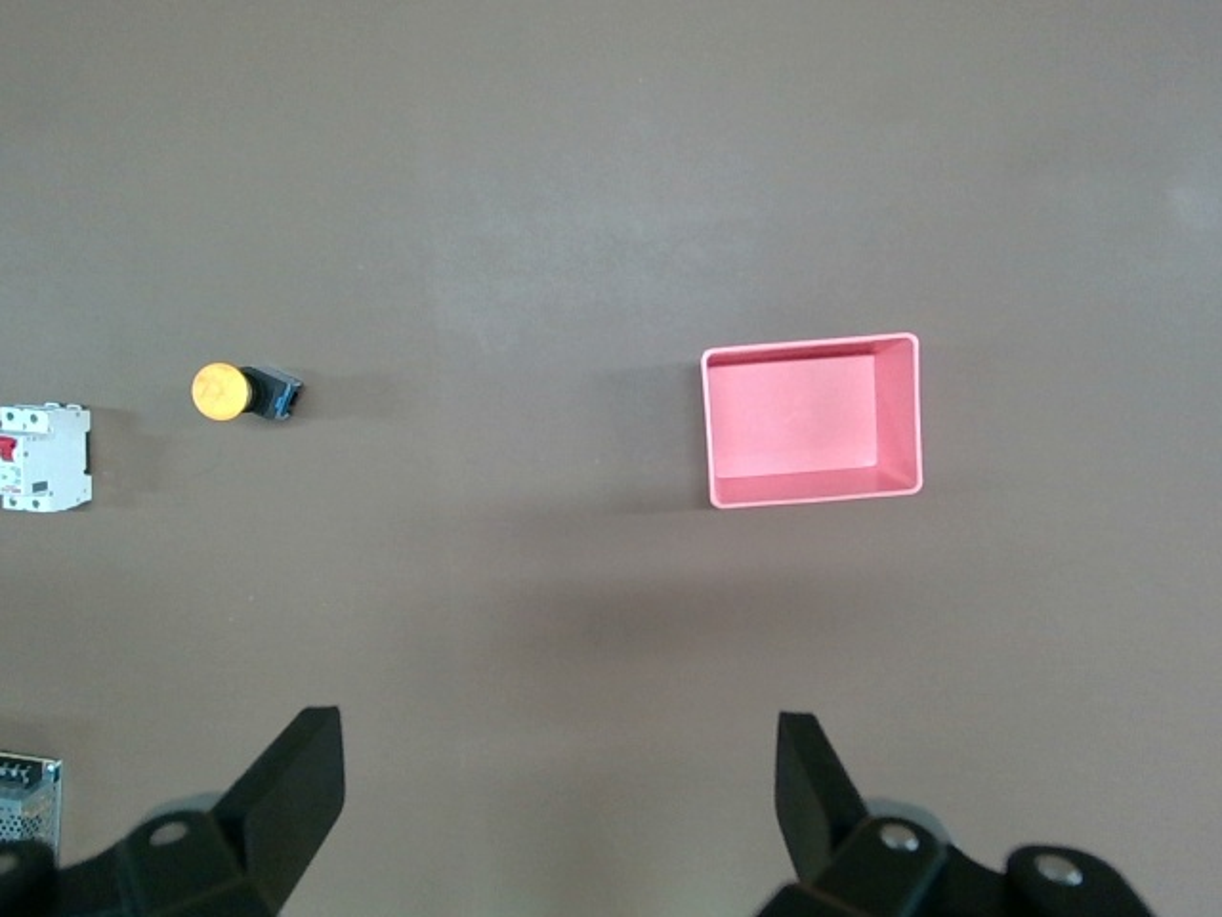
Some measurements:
the yellow button grip opening = 1.5in
the yellow button camera range = 19.6in
the pink bin observed depth = 22.2in
